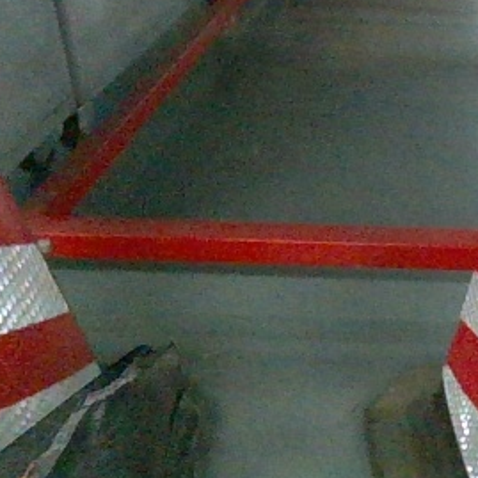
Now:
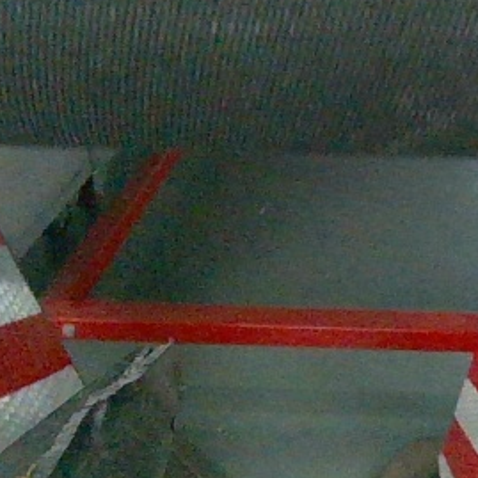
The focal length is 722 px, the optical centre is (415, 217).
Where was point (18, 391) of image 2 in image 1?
out of view
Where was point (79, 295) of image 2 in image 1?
[58, 211]
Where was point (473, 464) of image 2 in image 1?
out of view
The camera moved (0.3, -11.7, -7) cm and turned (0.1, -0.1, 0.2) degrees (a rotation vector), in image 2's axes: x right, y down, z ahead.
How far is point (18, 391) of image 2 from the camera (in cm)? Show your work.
Same point in image 1: out of view, so can't triangulate
Estimated depth: about 57.8 cm
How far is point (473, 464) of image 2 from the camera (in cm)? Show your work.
Same point in image 1: out of view, so can't triangulate
Estimated depth: about 70.8 cm
